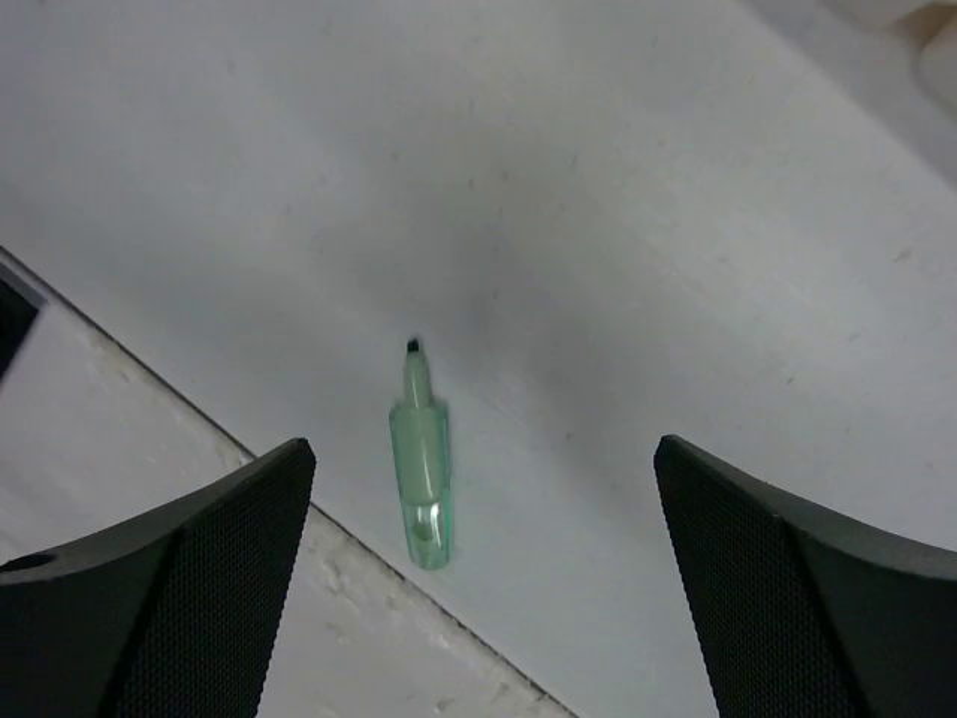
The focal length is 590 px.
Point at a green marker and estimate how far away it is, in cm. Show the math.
Position in the image: (420, 418)
Endpoints: (413, 340), (426, 568)
Size in pixels = √((426 − 413)² + (568 − 340)²) = 228 px
True size ≈ 11.4 cm
Depth = focal length × true size ÷ size in pixels = 590 × 11.4 ÷ 228 = 29.5 cm
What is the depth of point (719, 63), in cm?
23.7
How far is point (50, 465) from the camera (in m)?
0.314
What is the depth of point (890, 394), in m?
0.255
